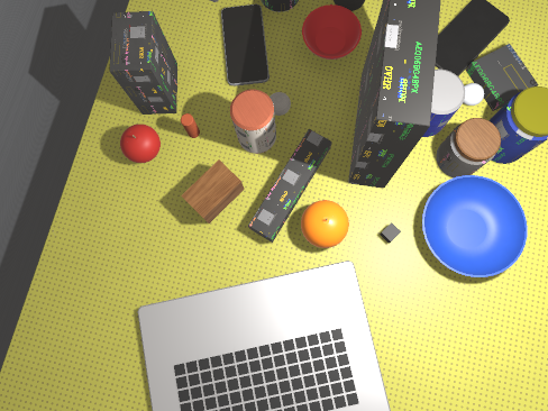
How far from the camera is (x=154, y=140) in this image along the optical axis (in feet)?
2.726

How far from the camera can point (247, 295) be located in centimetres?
81.0

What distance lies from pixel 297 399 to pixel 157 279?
0.286m

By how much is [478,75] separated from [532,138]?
0.178m

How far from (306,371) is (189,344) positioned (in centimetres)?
18.4

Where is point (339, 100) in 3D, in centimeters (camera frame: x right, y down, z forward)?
(11.4, -18.3, 88.3)

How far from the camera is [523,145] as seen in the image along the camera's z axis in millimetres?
753

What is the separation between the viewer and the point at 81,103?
109.5cm

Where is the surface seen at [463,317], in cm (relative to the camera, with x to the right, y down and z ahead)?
(29.5, 17.4, 80.3)

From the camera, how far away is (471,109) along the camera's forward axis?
871 millimetres

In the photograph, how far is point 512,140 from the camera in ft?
2.477

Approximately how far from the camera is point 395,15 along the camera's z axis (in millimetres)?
589

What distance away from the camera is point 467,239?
823 mm

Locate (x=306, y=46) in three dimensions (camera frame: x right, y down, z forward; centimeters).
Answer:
(5.7, -28.4, 90.6)

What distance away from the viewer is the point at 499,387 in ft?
2.561

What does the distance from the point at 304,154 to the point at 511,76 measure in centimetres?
37.1
